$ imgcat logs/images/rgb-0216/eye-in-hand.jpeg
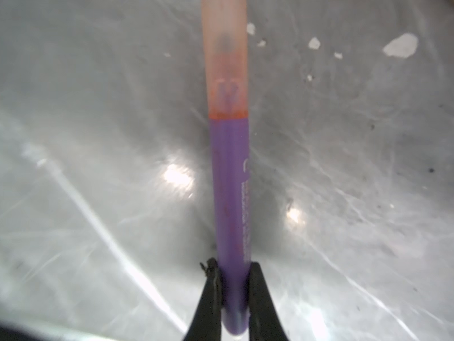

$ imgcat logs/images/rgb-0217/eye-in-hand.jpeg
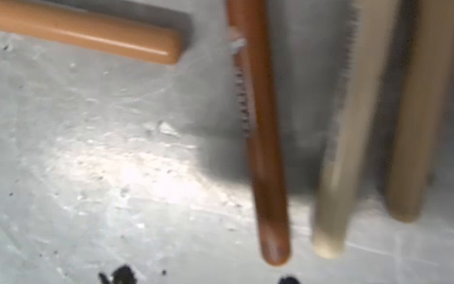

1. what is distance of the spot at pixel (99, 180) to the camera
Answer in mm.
138 millimeters.
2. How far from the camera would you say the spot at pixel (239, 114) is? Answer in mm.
123 millimeters.
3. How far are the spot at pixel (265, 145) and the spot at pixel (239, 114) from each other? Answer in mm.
13 millimeters.
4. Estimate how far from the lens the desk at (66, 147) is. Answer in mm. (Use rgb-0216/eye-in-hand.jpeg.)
96 millimeters.
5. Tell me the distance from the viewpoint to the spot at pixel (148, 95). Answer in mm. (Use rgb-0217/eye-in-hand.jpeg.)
125 millimeters.
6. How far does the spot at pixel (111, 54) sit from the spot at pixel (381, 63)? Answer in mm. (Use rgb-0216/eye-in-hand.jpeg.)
116 millimeters.
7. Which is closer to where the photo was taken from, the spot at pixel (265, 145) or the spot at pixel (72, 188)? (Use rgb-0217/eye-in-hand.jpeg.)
The spot at pixel (265, 145).
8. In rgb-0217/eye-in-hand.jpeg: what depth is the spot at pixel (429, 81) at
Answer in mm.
103 millimeters.
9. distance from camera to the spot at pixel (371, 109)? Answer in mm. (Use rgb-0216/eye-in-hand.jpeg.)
83 millimeters.
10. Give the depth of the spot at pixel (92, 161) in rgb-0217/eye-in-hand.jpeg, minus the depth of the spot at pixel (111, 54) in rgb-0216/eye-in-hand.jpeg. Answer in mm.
53 millimeters.
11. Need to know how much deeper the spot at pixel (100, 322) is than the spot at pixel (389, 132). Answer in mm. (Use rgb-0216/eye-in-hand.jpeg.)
39 millimeters.
